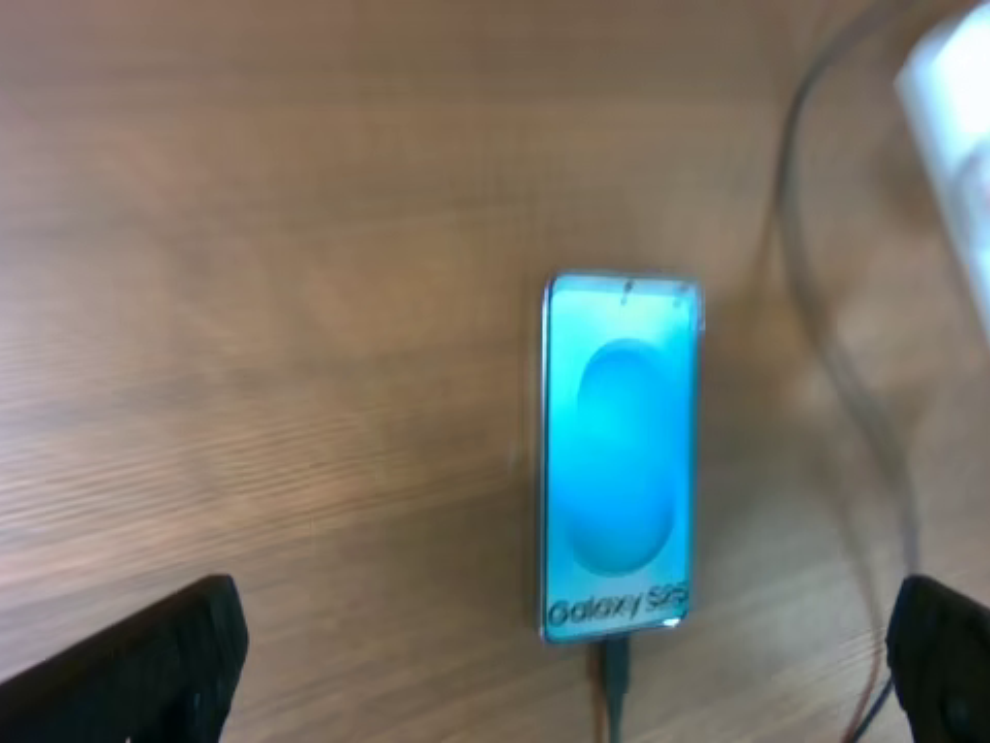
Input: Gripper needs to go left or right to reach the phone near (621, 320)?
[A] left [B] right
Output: B
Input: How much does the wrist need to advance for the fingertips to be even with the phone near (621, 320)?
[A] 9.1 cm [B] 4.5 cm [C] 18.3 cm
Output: C
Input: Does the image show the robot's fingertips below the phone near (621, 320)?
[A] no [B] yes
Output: B
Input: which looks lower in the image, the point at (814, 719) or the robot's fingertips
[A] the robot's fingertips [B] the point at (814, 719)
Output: B
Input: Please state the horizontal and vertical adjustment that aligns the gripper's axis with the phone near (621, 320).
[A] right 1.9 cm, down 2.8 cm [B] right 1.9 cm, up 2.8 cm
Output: A
